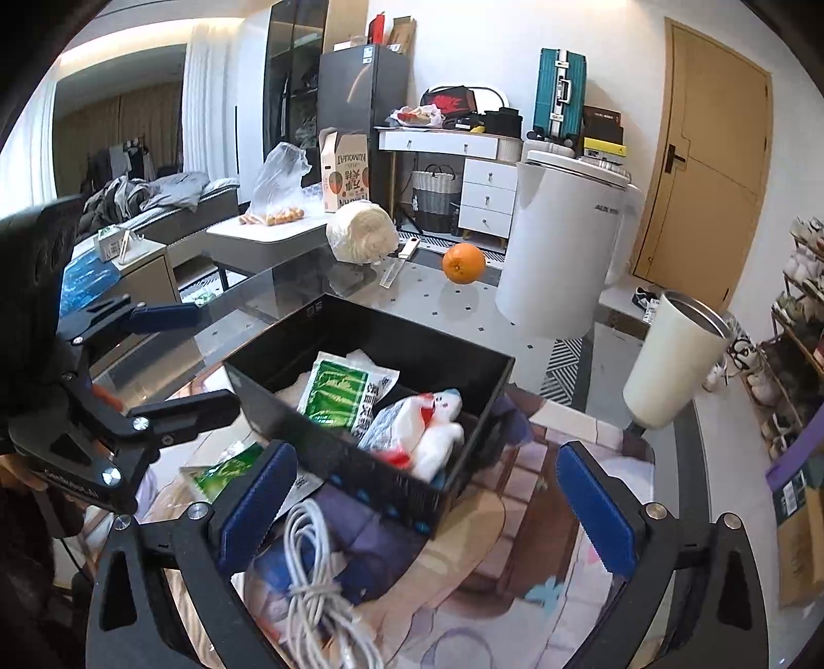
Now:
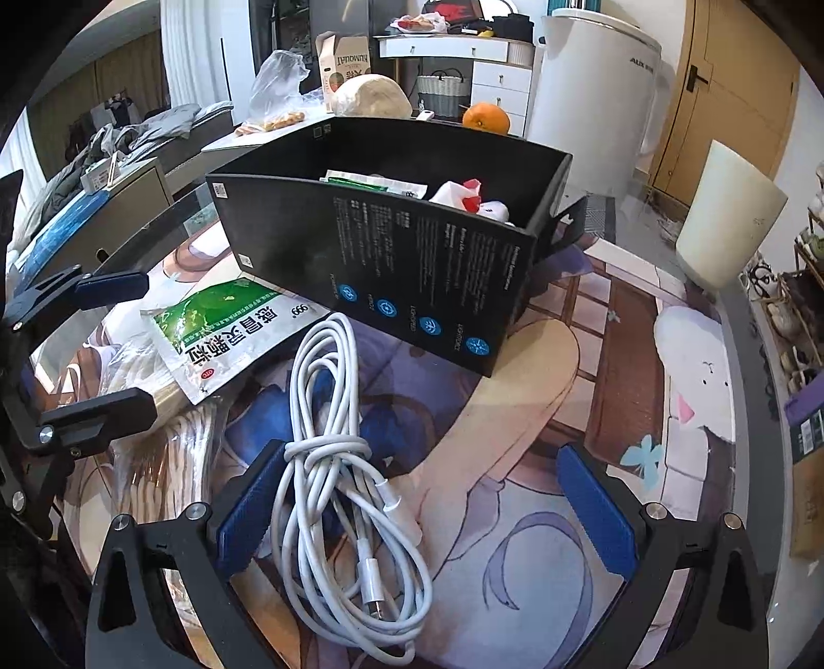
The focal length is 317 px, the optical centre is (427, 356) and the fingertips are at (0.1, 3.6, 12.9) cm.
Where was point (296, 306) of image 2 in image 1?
[299, 478]
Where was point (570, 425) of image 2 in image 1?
[488, 573]
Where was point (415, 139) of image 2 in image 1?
[392, 332]
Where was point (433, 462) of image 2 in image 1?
[390, 596]
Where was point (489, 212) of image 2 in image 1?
[444, 407]
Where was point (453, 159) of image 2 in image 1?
[423, 351]
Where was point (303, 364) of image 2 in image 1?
[292, 531]
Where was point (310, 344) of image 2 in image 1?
[294, 516]
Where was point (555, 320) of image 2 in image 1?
[490, 493]
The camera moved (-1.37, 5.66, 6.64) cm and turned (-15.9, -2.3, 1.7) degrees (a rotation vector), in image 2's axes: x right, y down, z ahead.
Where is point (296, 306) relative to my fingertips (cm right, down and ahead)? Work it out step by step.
Match in image 1: (299, 478)
Lens distortion: too large to triangulate
Depth: about 15.1 cm
Right of the camera: about -6.7 cm
Down from the camera: about -2.5 cm
Offset = (right, down, depth) - fingertips = (-6.7, -2.5, 15.1) - (0.1, 3.6, 12.9) = (-6.8, -6.1, 2.2) cm
Between the fingers? no
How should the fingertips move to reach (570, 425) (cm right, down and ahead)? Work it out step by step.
Match in image 1: (488, 573)
Lens distortion: large, but it mostly cancels out here
Without the rotation = (488, 573) rotated by (15.9, 2.3, -1.7) degrees = (497, 461)
Parallax in x = 497 - 570 = -73 px
Pixels from centre = 497 - 427 = 70 px
Depth = (focal length * move right - pixels from centre * move ahead) / parallax = (317 * (-1.37) - 70 * 6.64) / (-73) = (-434.29 - 464.8) / (-73) = -899.09 / (-73) = 12.3 cm
Right of the camera: about 6.1 cm
Down from the camera: about 3.0 cm
Offset = (right, down, depth) - fingertips = (6.1, 3.0, 12.3) - (0.1, 3.6, 12.9) = (6.0, -0.6, -0.6) cm
Between the fingers? no
